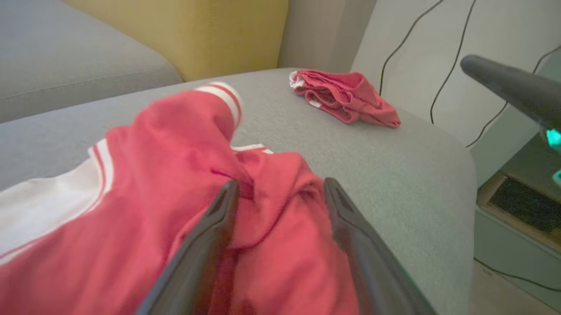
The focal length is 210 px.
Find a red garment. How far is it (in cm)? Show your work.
Position in the image: (342, 93)
Edges: (343, 121), (347, 73)
Apparent span = √((347 − 343)² + (121 − 73)²) = 48 px
Physical span ≈ 7.1 cm
Distance from the camera = focal length × physical span / apparent span = 210 × 7.1 / 48 = 31.1 cm
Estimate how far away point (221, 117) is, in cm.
10.8
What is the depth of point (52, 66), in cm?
36.2
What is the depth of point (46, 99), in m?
0.341
